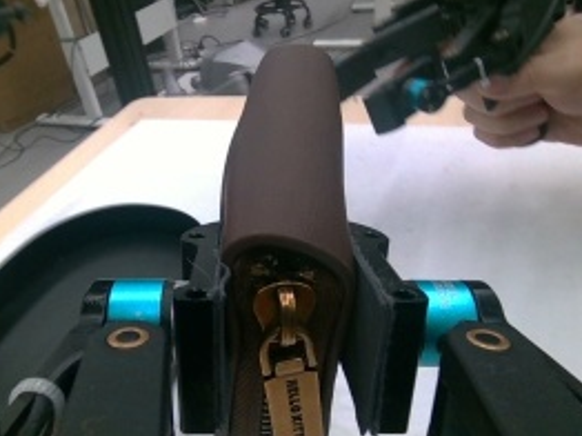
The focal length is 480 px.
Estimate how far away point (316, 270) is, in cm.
9.2
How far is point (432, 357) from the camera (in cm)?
8.2
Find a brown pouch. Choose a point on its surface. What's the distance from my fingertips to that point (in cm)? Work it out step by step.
Where the fingertips would meet: at (279, 290), depth: about 11.4 cm
Brown pouch: at (285, 223), depth: about 9.1 cm
Ahead = object depth - fingertip depth = 9.1 - 11.4 = -2.3 cm
Right of the fingertips: about -0.1 cm
Down from the fingertips: about -1.4 cm
Total distance = sqrt(ahead^2 + right^2 + down^2) = sqrt((-2.3)^2 + (-0.1)^2 + (-1.4)^2) = 2.7 cm
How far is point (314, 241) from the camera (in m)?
0.09
